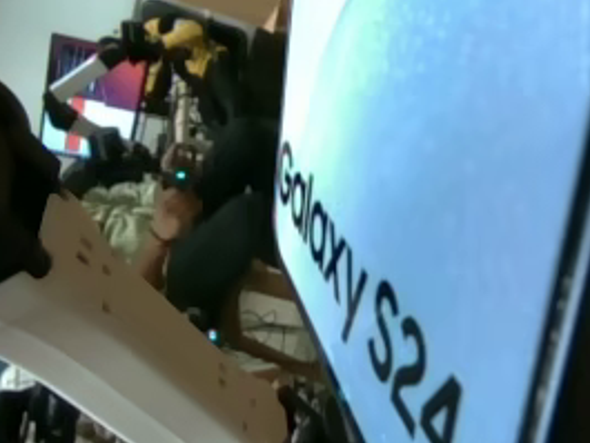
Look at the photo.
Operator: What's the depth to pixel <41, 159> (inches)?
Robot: Roughly 13in.
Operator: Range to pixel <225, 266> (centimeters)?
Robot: That's 212cm.
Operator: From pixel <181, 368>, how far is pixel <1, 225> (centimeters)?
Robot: Straight line: 12cm.
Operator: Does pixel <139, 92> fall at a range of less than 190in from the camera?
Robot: yes
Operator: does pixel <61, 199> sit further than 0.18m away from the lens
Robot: yes
